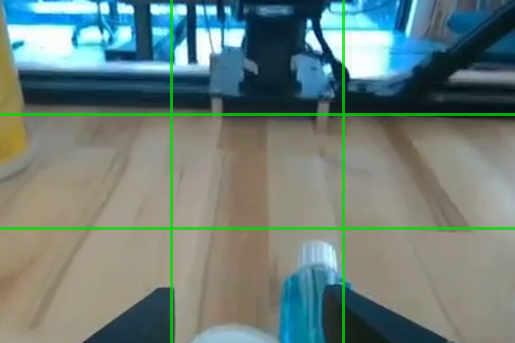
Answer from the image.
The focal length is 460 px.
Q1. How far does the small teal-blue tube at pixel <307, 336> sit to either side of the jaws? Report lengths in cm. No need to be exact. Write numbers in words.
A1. three centimetres right

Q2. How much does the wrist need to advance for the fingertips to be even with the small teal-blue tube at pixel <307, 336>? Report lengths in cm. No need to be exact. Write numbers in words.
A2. seven centimetres

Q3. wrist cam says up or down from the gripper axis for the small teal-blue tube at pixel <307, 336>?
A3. down

